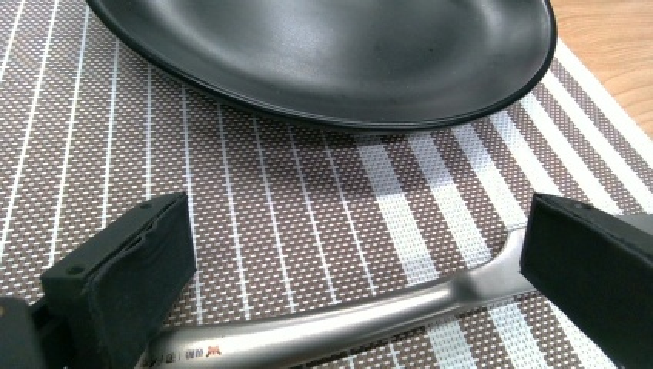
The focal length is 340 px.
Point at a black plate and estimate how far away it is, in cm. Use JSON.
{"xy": [368, 65], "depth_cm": 14.7}
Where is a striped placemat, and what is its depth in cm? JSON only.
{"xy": [341, 217], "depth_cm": 11.5}
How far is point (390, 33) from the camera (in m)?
0.16
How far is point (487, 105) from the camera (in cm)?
11.7
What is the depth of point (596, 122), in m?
0.16
